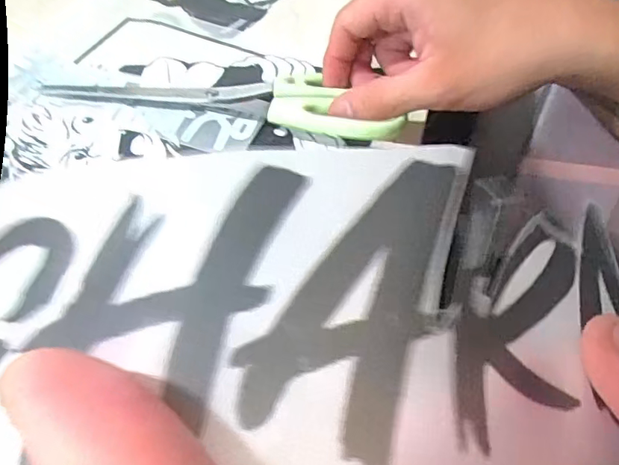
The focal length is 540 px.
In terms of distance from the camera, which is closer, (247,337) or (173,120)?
(247,337)

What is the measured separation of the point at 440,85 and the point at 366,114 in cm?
4.0

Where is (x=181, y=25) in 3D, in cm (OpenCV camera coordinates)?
(-8.5, -13.8, 36.2)

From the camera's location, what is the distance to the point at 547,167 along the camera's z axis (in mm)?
646

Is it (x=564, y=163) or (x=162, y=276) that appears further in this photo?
(x=564, y=163)

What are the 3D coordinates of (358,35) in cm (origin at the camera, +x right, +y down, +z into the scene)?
(2.6, -10.4, 28.7)

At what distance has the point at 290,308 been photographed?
0.246ft

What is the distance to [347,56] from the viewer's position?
0.978ft

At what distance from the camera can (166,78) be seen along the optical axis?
32.5cm

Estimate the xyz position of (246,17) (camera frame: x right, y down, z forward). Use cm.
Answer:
(-4.4, -14.9, 37.7)

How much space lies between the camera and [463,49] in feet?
0.82

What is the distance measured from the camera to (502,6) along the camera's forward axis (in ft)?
0.80

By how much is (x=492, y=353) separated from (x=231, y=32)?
0.33 meters

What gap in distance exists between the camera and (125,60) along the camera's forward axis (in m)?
0.33

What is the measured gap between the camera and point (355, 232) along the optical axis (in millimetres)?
80

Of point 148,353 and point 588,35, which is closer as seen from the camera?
point 148,353

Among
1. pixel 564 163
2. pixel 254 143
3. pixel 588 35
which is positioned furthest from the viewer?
pixel 564 163

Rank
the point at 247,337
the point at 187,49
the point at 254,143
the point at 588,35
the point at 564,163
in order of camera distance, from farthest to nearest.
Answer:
the point at 564,163, the point at 187,49, the point at 254,143, the point at 588,35, the point at 247,337

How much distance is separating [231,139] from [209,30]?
0.362ft

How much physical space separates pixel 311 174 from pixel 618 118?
0.854ft

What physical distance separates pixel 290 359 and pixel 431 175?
0.04 meters

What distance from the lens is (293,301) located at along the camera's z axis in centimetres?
7.5
